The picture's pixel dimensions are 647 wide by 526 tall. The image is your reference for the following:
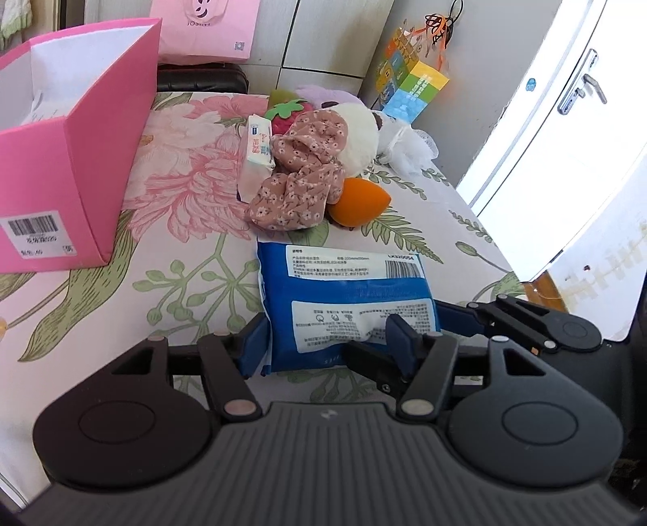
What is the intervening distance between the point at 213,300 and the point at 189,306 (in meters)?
0.016

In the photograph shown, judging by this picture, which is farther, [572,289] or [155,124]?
[572,289]

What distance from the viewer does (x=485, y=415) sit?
5.3cm

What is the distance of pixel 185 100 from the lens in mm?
321

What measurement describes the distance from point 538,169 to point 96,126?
96.5 centimetres

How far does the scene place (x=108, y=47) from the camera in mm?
230

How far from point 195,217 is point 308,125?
11.3 cm

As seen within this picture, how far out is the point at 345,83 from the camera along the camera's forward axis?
1065 mm

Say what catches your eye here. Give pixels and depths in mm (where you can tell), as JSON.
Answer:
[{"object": "floral bed sheet", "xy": [182, 251], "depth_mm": 189}, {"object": "strawberry toy", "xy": [289, 111], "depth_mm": 286}, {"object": "white door", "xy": [566, 121], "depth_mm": 566}, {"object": "floral pink cloth", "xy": [299, 178], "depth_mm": 202}, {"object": "open pink box", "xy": [65, 161]}, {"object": "white tissue pack", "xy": [254, 158], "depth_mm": 211}]

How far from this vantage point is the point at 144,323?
150 millimetres

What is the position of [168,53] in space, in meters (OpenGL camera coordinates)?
(-0.426, 0.531, -0.603)

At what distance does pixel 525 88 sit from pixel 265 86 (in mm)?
847

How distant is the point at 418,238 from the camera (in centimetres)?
27.3

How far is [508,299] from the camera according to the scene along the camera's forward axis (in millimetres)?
180

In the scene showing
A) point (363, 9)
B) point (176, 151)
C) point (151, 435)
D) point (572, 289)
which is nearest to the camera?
point (151, 435)

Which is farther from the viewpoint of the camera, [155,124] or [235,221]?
[155,124]

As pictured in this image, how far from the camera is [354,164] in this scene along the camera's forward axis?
9.87 inches

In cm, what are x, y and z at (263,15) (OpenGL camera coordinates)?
(-20.2, 74.8, -73.4)
